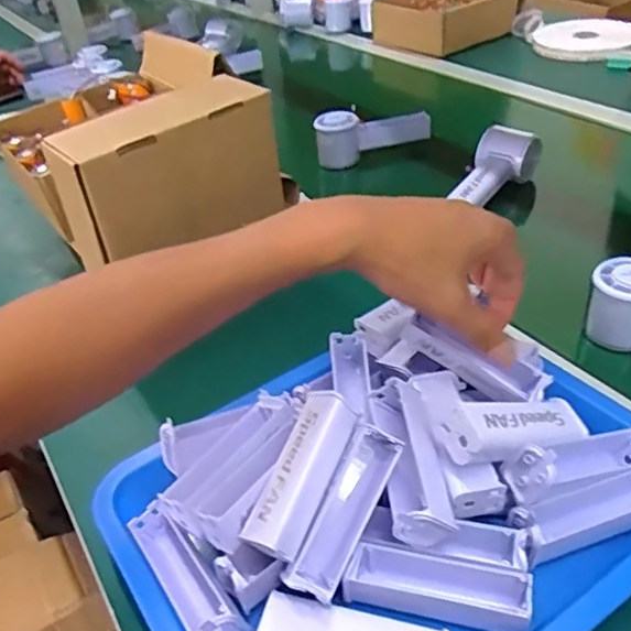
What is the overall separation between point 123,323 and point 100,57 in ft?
3.69

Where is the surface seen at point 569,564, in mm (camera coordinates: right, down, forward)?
(149, 146, 379)

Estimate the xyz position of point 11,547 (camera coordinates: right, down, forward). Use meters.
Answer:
(-0.435, 0.333, 0.888)

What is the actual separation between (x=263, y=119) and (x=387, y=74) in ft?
3.19

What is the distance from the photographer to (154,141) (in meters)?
0.49

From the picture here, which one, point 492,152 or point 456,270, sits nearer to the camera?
point 456,270

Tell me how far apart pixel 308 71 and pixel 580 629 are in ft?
4.85

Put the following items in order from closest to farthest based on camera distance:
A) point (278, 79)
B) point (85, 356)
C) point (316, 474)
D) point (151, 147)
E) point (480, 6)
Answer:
point (85, 356) → point (316, 474) → point (151, 147) → point (480, 6) → point (278, 79)

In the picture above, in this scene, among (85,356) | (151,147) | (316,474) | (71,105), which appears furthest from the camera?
(71,105)

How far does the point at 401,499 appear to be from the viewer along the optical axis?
1.248 feet

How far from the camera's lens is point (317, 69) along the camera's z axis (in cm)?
158.4

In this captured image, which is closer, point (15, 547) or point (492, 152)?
point (492, 152)

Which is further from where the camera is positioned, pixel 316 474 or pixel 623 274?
pixel 623 274

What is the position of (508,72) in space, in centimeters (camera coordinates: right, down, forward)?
(35.8, -45.2, 123.7)

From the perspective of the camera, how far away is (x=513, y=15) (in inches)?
51.13

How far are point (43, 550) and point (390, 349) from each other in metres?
0.68

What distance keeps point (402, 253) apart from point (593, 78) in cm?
91.9

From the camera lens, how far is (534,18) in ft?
4.16

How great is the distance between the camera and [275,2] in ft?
5.31

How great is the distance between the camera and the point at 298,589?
1.131 feet

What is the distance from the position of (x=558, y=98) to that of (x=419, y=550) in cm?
98.5

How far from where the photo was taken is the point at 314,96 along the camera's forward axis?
1.72 meters

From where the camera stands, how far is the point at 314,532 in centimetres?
36.4
